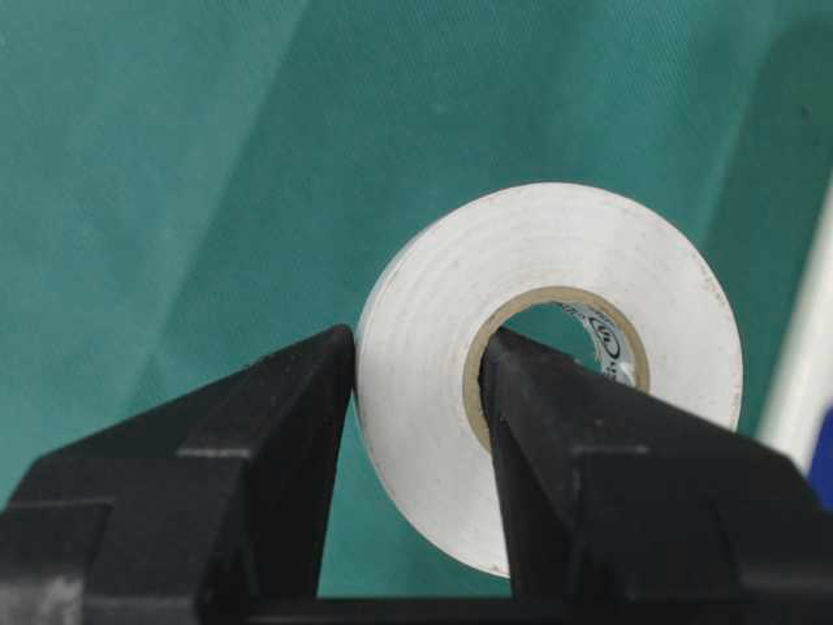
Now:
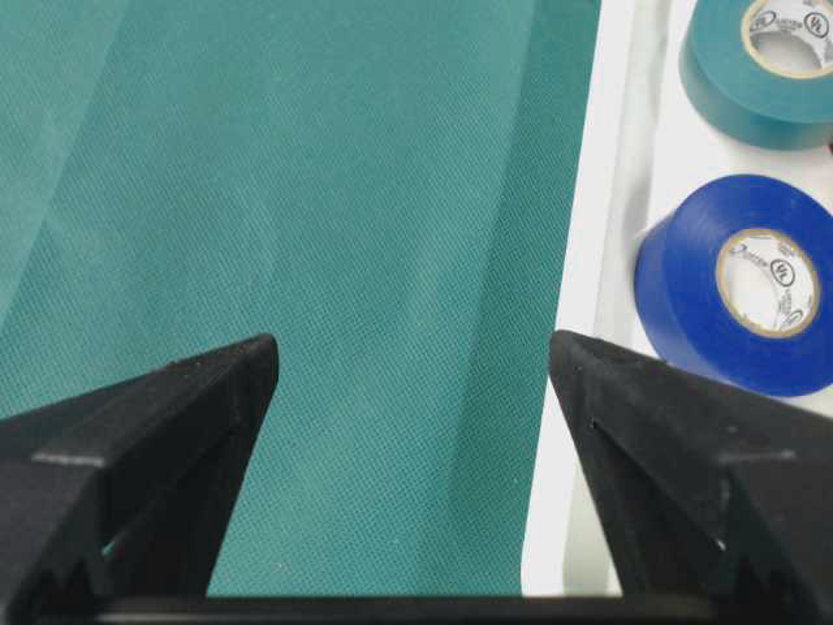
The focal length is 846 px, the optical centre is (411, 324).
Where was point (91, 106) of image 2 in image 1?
[213, 202]
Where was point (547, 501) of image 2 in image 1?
out of view
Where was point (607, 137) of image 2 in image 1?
[817, 336]
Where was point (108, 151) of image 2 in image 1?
[228, 262]
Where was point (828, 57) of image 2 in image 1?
out of view
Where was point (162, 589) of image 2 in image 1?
on the gripper
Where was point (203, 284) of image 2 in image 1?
hidden
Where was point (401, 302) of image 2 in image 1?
hidden
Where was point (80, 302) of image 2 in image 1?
hidden
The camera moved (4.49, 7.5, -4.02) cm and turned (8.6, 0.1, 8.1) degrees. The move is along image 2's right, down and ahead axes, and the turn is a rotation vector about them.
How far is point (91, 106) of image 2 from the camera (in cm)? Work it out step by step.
In image 1: (213, 202)
Lens distortion: small
With the camera's turn undone = (213, 202) rotated by (-8.6, -0.1, -8.1) degrees = (207, 358)
Disparity in y = 358 - 106 = 252 px
Pixels from centre = 358 - 324 = 34 px
Depth = (focal length * move down - pixels from centre * move ahead) / disparity = (846 * 7.5 - 34 * (-4.02)) / 252 = (6345 - (-136.68)) / 252 = 6481.68 / 252 = 25.7 cm
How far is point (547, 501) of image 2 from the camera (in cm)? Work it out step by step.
In image 1: out of view, so can't triangulate
Estimated depth ≈ 21.7 cm
